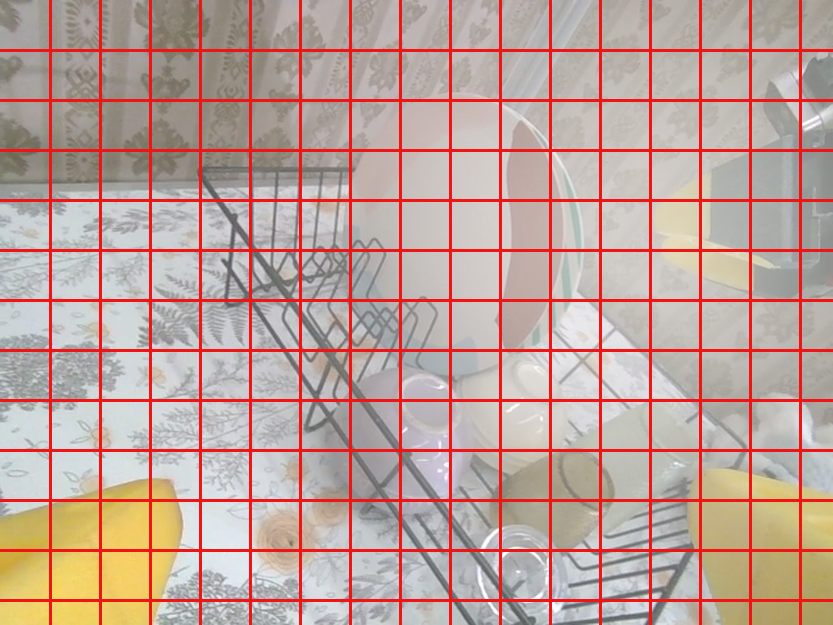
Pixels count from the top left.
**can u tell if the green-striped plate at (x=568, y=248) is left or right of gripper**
Should be right.

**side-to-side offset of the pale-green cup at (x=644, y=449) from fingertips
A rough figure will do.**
169 millimetres to the right, more or less.

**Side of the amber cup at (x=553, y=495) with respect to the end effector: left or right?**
I'm going with right.

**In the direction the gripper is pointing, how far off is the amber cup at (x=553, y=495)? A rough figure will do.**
Estimated 200 millimetres.

